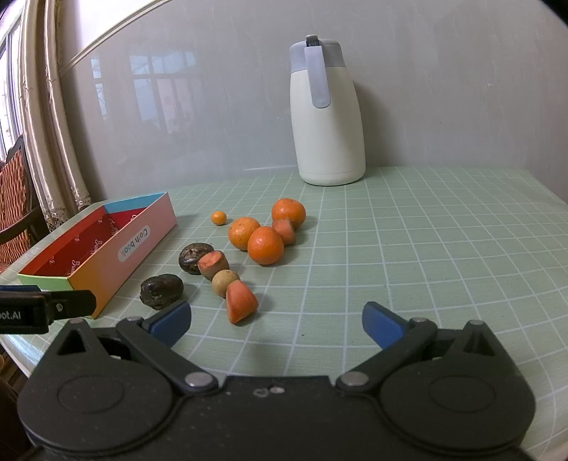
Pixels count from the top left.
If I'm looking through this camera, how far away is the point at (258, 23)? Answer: 43.2 cm
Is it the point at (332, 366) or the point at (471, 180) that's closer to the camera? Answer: The point at (332, 366)
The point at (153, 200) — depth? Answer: 40.4 cm
